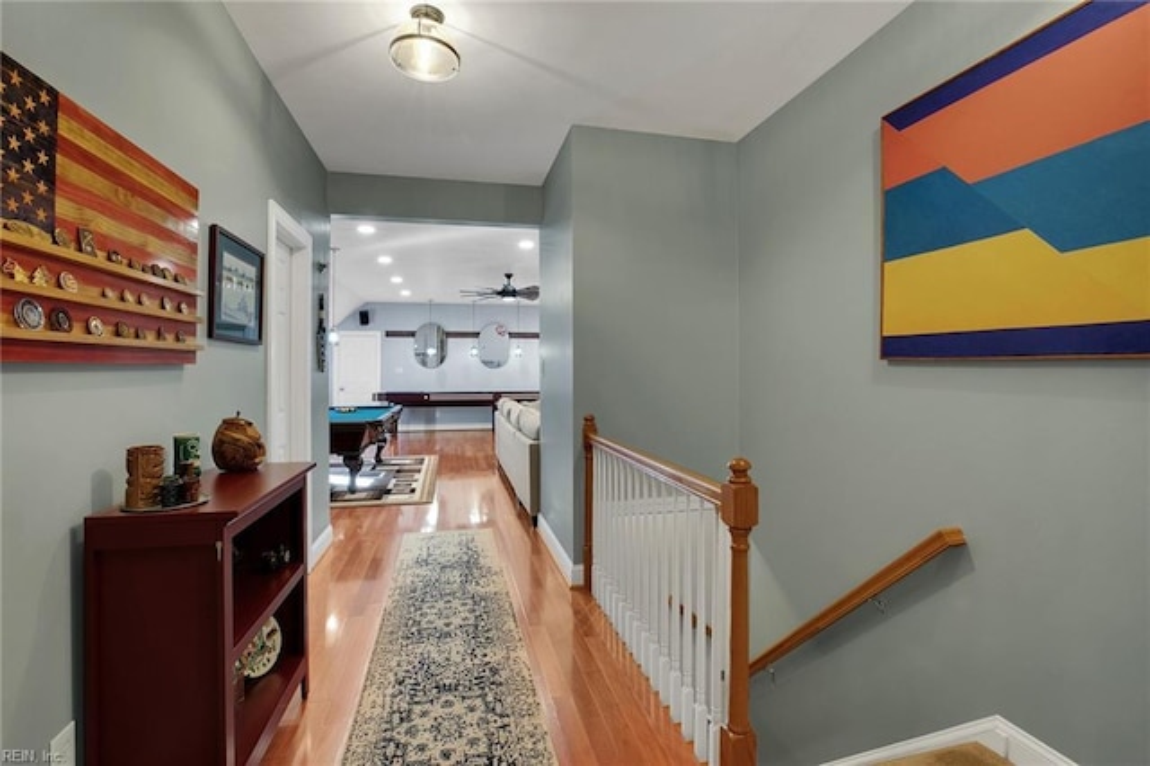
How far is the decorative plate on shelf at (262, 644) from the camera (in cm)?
187.2
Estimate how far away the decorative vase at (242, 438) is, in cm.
179.6
